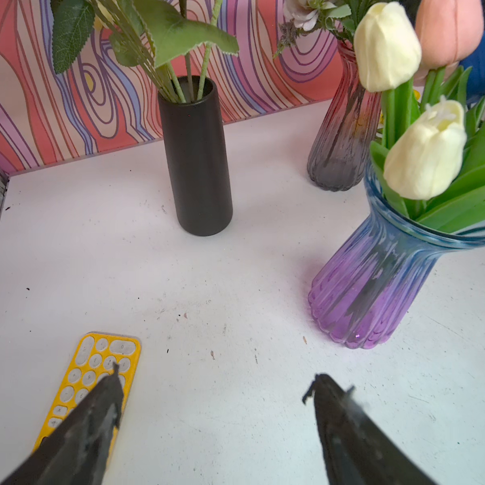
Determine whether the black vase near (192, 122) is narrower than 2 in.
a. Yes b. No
b. No
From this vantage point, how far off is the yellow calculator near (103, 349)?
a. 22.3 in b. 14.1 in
b. 14.1 in
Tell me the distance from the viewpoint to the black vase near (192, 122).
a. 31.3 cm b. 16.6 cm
a. 31.3 cm
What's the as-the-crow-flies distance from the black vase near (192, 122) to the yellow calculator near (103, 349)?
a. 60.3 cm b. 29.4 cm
b. 29.4 cm
